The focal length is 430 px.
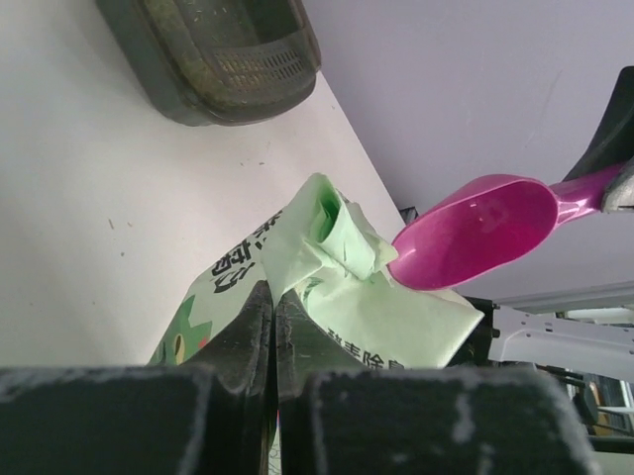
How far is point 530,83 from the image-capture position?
2.295 ft

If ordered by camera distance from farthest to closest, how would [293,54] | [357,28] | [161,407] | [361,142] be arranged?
1. [361,142]
2. [357,28]
3. [293,54]
4. [161,407]

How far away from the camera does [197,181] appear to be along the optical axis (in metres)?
0.425

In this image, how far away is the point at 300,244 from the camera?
5.69 inches

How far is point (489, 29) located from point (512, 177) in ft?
1.653

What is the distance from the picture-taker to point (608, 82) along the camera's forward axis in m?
0.670

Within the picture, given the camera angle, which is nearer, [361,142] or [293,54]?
[293,54]

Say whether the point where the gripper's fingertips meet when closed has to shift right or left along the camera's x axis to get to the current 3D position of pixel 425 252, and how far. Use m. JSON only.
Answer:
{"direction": "right", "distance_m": 0.085}

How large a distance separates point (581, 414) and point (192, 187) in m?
3.848

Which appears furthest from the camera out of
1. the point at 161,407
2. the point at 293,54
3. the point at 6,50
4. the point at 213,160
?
the point at 293,54

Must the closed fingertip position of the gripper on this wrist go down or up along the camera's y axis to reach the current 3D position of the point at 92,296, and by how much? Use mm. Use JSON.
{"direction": "down", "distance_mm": 27}

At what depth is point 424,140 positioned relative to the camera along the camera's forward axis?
805mm

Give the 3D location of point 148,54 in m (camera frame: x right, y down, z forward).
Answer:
(-0.147, -0.159, 0.357)

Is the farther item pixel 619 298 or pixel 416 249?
pixel 619 298

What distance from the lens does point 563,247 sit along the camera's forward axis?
859mm

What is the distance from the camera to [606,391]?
3765 mm

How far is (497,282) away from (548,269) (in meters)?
0.100

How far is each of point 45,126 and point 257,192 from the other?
0.238m

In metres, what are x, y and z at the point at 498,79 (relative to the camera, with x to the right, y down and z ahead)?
(0.290, -0.254, 0.709)

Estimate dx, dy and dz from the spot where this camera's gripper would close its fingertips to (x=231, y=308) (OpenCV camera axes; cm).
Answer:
(-1.7, 0.8, 0.6)

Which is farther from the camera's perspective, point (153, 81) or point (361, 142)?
point (361, 142)

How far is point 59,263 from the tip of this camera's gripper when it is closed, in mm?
226

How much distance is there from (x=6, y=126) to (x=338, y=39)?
579mm

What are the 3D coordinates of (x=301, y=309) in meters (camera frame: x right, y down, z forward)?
(-0.004, 0.019, 0.114)

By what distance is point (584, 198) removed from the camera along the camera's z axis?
0.296m

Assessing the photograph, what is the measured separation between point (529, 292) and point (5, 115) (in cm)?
96.6

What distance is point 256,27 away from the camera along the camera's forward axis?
21.57 inches
